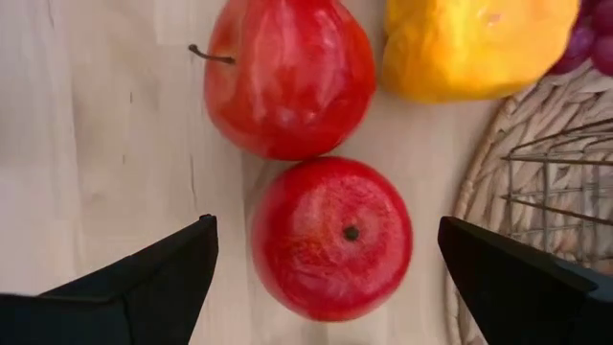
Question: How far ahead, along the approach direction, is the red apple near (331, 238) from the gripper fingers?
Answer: Along the tool axis, the red apple near (331, 238) sits beyond the tool tip by 12 millimetres.

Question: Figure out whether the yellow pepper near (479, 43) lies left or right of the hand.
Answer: The lateral correction needed for the yellow pepper near (479, 43) is to the right.

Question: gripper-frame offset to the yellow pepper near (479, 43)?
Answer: Measured from the fingertips in the end effector's frame, the yellow pepper near (479, 43) lies 62 millimetres right, 62 millimetres up and 43 millimetres forward.

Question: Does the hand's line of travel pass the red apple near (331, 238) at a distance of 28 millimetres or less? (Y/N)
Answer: Y.

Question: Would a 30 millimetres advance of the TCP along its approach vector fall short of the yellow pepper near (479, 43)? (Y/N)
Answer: Y.

